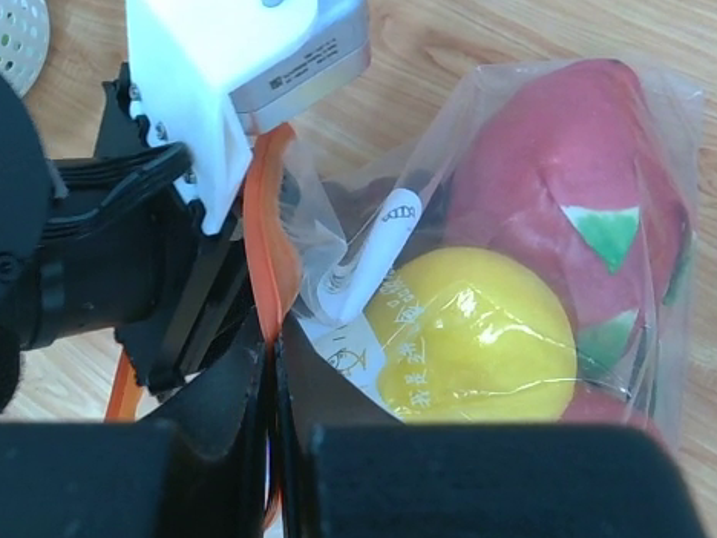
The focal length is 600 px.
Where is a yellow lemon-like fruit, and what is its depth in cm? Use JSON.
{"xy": [472, 330], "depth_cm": 19.7}
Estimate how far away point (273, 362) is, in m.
0.106
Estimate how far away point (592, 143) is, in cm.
19.6
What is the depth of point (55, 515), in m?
0.031
